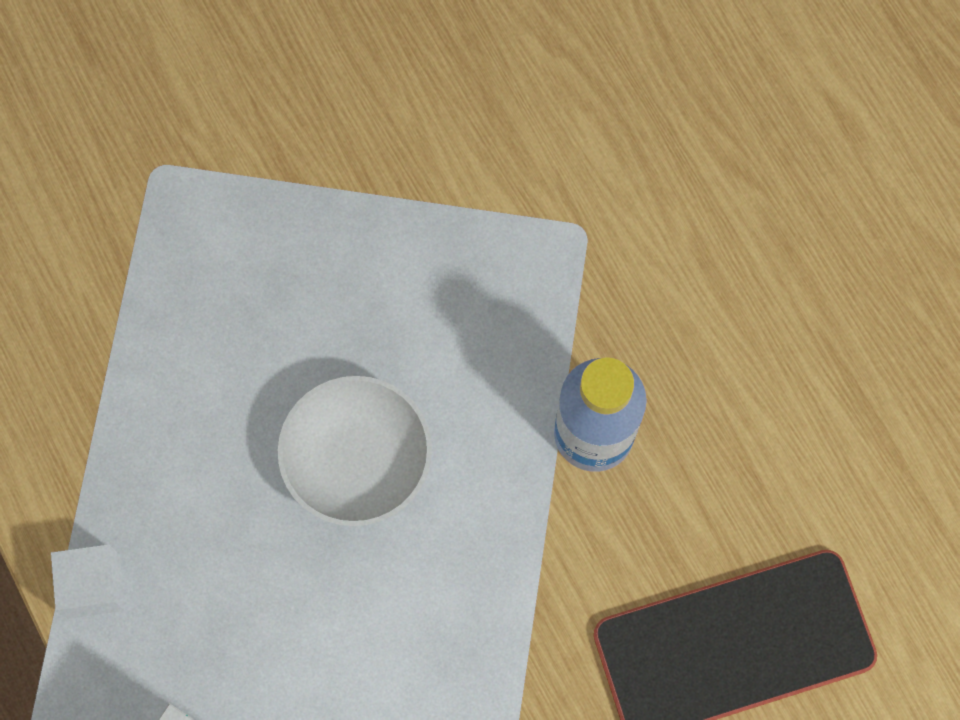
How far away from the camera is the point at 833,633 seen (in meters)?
1.110

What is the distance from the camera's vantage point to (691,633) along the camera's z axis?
111.0cm

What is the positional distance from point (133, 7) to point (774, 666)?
60.0 cm

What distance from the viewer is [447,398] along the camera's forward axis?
1.158 meters

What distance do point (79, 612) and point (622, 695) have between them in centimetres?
32.8

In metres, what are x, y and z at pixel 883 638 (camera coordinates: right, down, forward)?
(0.245, 0.169, 1.118)

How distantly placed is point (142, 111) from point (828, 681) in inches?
22.42

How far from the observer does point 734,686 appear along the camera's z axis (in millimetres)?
1101

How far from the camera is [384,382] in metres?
1.132

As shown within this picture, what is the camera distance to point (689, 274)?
46.56 inches

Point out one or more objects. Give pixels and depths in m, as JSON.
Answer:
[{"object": "bottle", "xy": [599, 414], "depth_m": 1.053}]

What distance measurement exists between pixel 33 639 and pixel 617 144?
1.085 metres

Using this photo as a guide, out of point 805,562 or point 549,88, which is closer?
point 805,562

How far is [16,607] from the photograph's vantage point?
2.020 m

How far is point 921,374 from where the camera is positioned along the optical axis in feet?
3.822

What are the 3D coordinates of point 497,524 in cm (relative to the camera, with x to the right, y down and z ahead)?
(1.1, 10.1, 113.5)

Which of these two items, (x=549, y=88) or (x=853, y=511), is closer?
(x=853, y=511)
